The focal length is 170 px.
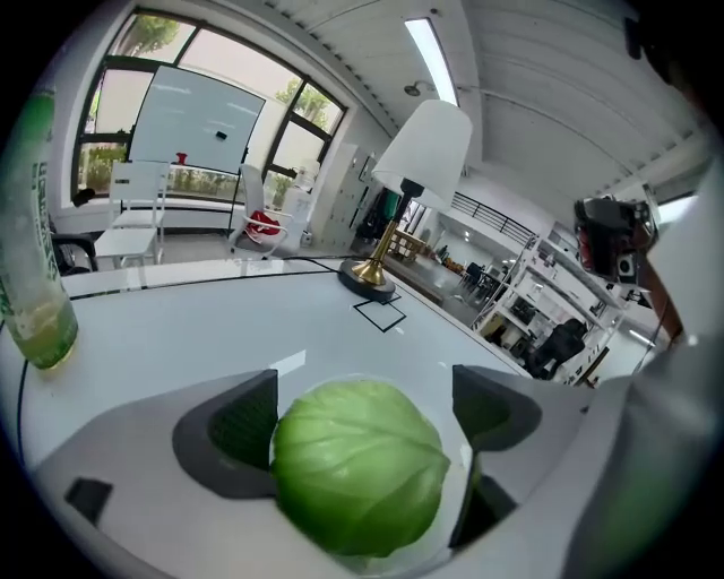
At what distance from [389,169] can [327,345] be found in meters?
0.271

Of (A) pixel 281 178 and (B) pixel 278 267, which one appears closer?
(B) pixel 278 267

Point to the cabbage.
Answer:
[360,467]

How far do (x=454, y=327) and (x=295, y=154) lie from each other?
10.407ft

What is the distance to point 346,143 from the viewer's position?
239.4cm

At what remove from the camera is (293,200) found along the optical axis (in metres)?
2.075

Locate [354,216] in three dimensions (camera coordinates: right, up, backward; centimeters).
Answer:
(-18.9, 137.3, -304.2)

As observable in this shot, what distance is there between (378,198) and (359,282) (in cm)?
350.7

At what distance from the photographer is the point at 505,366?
324mm

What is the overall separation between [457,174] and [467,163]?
344.9 centimetres

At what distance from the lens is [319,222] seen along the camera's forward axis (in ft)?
8.855

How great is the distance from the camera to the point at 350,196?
2671mm

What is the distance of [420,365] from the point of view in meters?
0.227

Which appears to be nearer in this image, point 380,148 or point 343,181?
point 343,181

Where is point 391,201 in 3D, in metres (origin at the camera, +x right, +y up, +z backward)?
(0.604, 1.959, -3.525)

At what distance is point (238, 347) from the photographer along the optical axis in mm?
137

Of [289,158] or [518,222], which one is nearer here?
[289,158]

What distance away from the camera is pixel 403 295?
433 mm
